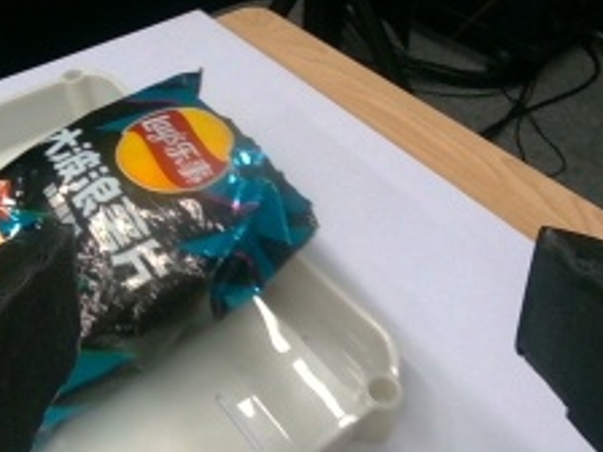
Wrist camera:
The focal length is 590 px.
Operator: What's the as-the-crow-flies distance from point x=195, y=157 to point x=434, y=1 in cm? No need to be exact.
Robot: 141
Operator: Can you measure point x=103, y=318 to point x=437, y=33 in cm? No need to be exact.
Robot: 159
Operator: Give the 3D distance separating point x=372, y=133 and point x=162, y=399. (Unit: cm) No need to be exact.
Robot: 25
